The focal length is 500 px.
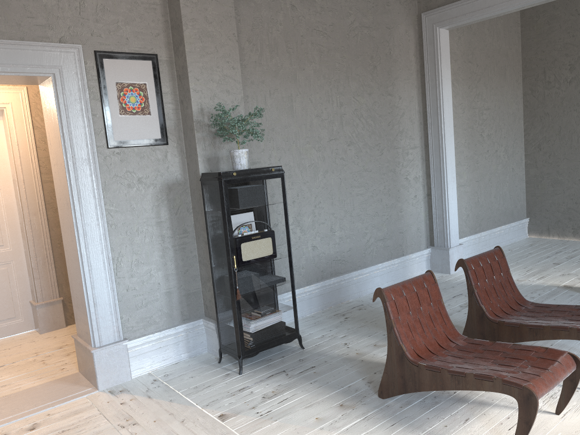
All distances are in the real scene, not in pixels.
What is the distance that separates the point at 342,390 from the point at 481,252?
13.4 feet

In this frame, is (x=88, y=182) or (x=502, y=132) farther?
(x=502, y=132)

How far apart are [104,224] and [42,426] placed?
1343 mm

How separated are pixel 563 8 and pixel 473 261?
4930 mm

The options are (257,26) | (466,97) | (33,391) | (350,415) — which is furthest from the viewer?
(466,97)

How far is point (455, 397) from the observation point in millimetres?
3041

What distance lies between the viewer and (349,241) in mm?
5163

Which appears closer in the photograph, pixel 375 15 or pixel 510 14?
pixel 375 15

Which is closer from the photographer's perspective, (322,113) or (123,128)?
(123,128)

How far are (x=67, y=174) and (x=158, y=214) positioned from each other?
2.29 feet

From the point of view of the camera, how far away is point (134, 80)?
3.66 m

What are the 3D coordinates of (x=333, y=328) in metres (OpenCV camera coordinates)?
(0.19, 0.97, 4.39)

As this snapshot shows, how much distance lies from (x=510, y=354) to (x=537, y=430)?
396 mm

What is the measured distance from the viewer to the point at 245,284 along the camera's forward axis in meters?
3.63

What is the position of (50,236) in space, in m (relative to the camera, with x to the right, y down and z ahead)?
(-2.60, 0.19, 5.00)

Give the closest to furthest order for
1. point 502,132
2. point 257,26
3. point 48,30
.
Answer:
point 48,30
point 257,26
point 502,132

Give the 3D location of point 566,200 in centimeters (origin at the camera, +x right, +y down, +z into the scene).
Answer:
(357, -24, 705)

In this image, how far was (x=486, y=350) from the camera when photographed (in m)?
2.91

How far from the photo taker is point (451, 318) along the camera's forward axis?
439 cm

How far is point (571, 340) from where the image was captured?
3717 millimetres

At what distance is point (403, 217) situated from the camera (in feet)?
18.7

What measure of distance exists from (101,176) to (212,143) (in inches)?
33.3

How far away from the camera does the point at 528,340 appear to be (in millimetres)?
3231
